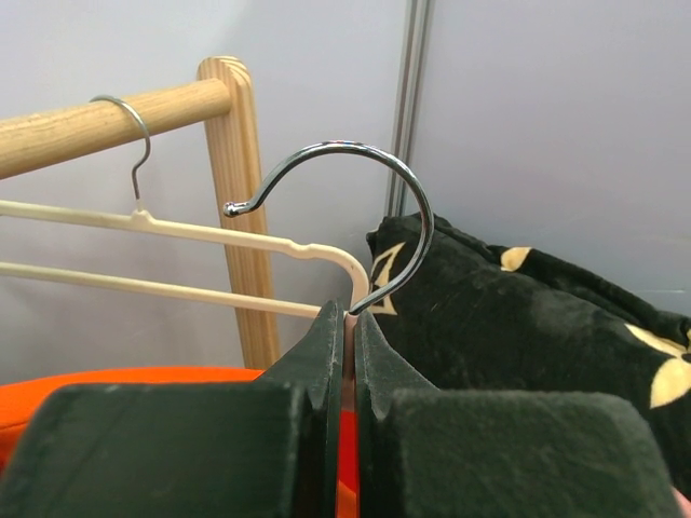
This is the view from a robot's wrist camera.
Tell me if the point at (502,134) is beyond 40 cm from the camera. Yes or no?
Yes
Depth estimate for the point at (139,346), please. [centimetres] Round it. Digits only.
57
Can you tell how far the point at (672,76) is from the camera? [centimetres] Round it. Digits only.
48
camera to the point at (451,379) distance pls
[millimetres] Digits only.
529
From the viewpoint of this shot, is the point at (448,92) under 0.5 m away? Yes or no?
No
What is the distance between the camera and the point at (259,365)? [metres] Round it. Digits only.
0.49
